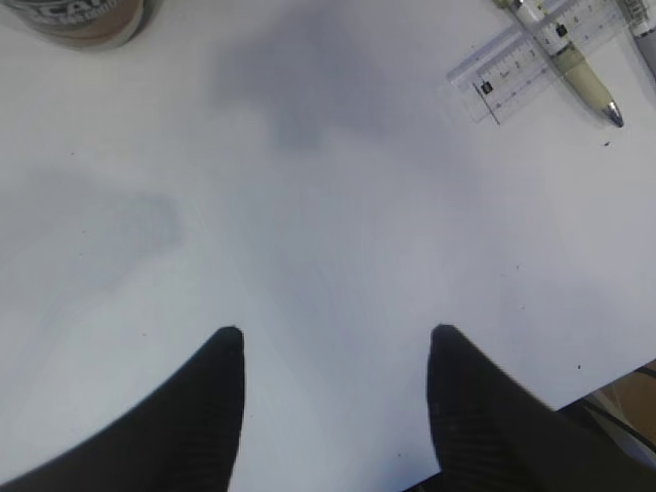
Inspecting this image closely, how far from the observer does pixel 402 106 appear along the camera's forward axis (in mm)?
256

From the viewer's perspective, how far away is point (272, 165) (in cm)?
24.7

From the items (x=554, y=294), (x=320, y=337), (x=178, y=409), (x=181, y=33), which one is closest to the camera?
(x=178, y=409)

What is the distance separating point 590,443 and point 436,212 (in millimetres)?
197

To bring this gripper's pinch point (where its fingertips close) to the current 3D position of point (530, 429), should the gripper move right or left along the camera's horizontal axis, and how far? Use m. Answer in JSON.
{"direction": "right", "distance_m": 0.028}

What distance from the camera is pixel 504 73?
0.27 meters

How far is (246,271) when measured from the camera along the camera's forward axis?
0.818 ft

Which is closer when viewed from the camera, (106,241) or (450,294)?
(106,241)

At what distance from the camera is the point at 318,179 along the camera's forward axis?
25.2 centimetres

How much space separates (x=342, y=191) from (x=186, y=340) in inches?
4.20

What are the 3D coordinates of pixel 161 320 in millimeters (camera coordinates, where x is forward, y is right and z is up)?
(244, -80, -44)

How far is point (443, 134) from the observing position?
26.2 centimetres

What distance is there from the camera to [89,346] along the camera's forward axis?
0.24 metres

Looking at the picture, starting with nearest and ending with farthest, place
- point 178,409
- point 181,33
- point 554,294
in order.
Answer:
point 178,409 → point 181,33 → point 554,294

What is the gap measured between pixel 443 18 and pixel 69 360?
0.25 metres

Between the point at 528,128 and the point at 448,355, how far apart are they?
8.01 inches

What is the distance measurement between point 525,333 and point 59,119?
0.850 feet

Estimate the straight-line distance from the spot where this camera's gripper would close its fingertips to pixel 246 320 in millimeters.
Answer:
138

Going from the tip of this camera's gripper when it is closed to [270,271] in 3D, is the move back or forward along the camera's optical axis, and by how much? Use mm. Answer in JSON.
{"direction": "forward", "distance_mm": 131}

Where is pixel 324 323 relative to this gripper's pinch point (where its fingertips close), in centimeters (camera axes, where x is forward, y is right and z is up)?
(13.8, -0.4, -1.7)

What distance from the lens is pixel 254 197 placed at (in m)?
0.25

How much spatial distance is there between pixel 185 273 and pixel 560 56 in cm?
22.0

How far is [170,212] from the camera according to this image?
24.1 centimetres

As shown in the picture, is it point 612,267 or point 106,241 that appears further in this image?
point 612,267

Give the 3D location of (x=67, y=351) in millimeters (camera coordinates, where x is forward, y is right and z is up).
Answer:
(237, -122, -57)

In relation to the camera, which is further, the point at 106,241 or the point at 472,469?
the point at 106,241

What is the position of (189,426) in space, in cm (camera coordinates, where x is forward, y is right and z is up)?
(7.9, -2.2, -3.1)
